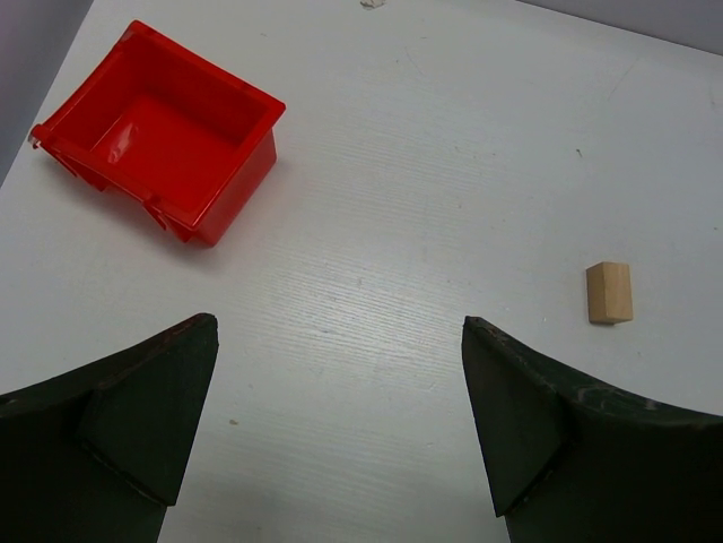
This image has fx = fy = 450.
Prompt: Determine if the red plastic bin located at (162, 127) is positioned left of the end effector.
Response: Yes

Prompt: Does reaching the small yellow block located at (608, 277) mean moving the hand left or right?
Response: Right, I think.

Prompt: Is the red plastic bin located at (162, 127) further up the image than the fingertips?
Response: Yes.

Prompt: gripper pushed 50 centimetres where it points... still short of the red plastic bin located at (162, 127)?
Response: No

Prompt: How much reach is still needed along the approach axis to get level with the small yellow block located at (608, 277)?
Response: 0.160 metres from the fingertips.

